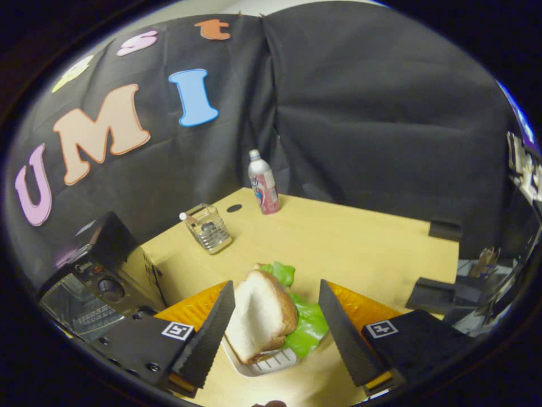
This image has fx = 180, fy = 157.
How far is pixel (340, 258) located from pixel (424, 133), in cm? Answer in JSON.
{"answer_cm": 59.6}
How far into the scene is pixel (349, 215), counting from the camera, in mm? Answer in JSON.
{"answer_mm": 417}
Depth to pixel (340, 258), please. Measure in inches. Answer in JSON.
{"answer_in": 11.7}
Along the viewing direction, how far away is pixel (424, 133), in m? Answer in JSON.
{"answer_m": 0.436}
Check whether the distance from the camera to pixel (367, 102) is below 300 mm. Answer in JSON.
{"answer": false}
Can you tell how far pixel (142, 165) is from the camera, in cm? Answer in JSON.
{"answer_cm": 51.9}
